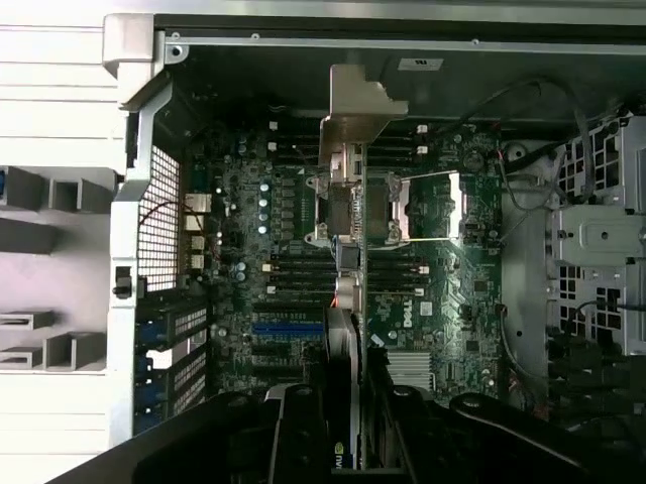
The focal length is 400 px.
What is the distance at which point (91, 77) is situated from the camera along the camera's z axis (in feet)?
1.36

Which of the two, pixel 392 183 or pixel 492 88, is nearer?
pixel 492 88

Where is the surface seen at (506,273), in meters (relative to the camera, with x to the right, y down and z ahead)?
(0.188, 0.027, 0.403)

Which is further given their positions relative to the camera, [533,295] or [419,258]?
[533,295]

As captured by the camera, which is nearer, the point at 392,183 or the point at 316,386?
the point at 316,386

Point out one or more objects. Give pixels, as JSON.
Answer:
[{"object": "gpu", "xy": [346, 193]}]

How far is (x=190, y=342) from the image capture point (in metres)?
0.33

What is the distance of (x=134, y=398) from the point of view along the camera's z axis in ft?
0.84

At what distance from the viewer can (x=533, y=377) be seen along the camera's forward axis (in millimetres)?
389

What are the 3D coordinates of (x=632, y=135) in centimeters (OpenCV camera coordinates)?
(25.1, -9.0, 31.8)

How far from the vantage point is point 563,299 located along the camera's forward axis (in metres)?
0.39

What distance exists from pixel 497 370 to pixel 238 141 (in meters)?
0.34

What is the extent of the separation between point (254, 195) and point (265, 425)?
1.025ft

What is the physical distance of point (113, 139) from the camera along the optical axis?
0.41 m

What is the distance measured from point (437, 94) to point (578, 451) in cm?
31.4

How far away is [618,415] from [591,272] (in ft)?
0.39

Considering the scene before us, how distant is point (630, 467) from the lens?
0.07 metres

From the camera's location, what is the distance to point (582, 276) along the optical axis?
363 millimetres
